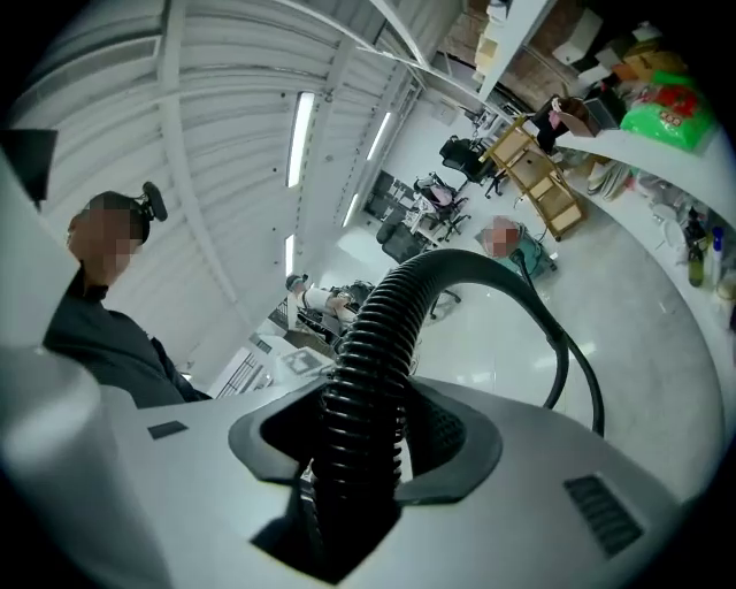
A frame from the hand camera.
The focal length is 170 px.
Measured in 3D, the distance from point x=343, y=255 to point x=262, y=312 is 3.00 m.
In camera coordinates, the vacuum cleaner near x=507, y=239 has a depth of 0.89 m.
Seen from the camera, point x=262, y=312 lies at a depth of 4.46 m.
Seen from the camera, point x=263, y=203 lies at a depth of 2.34 m.
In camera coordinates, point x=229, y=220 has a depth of 1.93 m.
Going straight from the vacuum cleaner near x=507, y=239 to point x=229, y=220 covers 2.99 m.
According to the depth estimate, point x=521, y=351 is 0.78 m from the camera.
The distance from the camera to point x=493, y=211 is 2.05 m.
